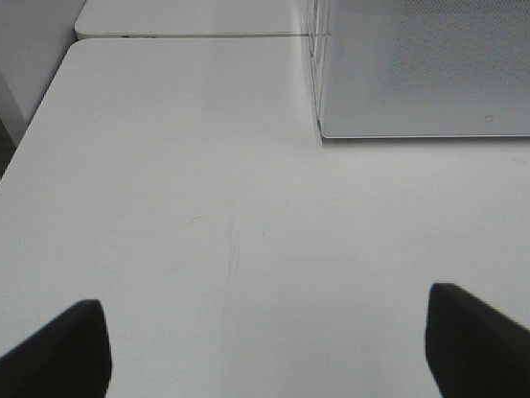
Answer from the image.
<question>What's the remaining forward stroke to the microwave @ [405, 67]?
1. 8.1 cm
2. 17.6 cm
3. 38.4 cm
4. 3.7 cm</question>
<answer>3.</answer>
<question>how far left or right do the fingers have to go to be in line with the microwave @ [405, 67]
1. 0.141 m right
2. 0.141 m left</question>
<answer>1.</answer>
